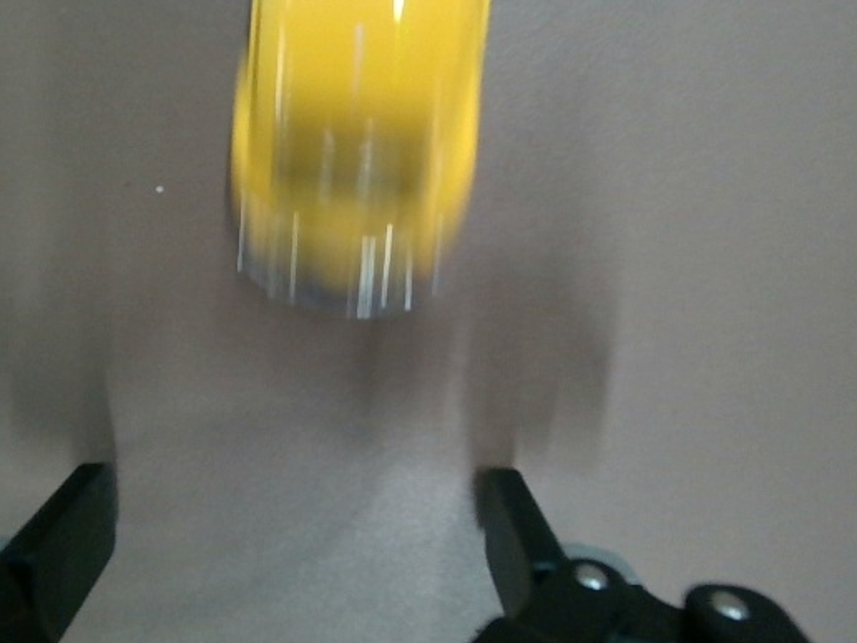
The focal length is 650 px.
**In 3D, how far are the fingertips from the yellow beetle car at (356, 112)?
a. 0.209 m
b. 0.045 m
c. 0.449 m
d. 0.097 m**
d. 0.097 m

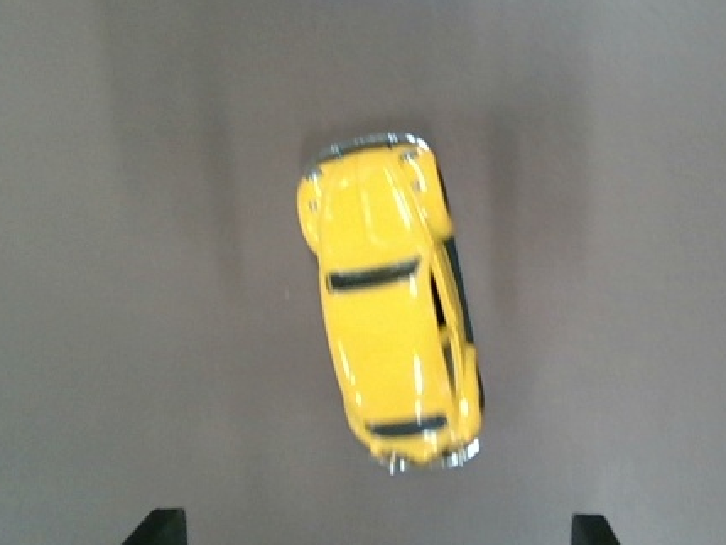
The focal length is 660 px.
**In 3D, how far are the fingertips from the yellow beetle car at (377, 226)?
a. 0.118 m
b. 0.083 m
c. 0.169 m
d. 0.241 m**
b. 0.083 m

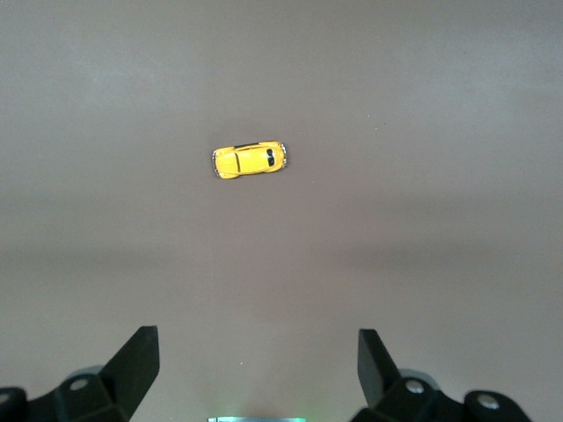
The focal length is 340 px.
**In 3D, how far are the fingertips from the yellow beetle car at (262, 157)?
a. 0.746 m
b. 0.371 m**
b. 0.371 m

